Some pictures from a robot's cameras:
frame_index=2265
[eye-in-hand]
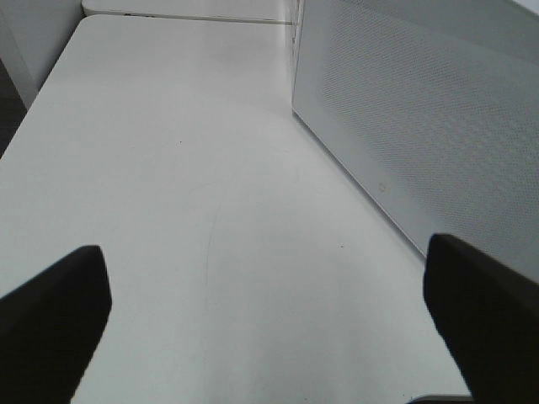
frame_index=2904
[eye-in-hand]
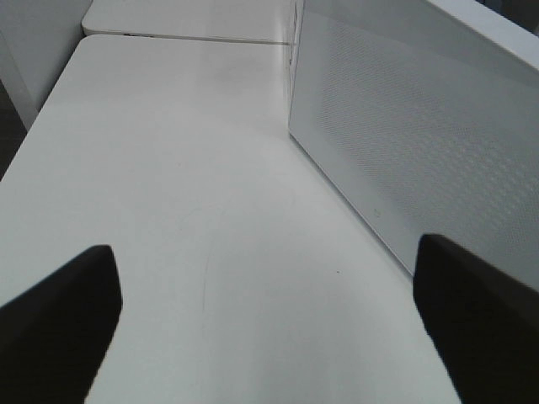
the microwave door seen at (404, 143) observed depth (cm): 36.5
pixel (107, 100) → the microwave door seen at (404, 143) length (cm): 42.3
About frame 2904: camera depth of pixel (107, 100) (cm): 59.2
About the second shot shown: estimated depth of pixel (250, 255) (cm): 43.7
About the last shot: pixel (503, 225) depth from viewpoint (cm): 30.2
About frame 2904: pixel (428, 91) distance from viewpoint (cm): 32.2
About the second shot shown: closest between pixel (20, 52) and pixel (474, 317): pixel (474, 317)
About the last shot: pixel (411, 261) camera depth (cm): 41.9
